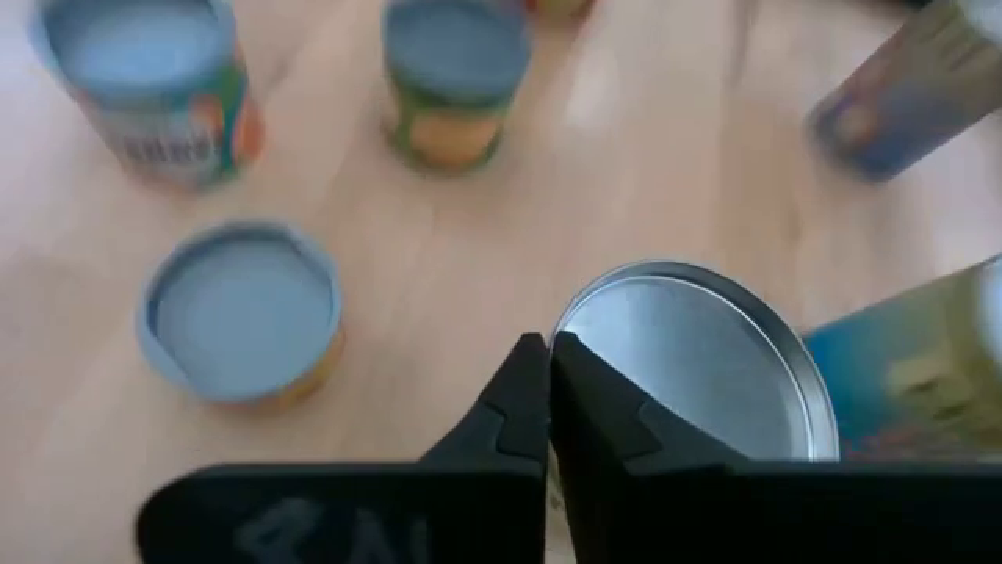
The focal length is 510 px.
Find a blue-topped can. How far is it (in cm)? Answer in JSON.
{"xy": [457, 49], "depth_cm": 21.5}
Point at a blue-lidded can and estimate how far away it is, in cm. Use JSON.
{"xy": [910, 354], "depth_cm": 17.4}
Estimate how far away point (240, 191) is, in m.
0.22
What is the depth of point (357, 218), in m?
0.23
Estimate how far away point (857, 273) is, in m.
0.28
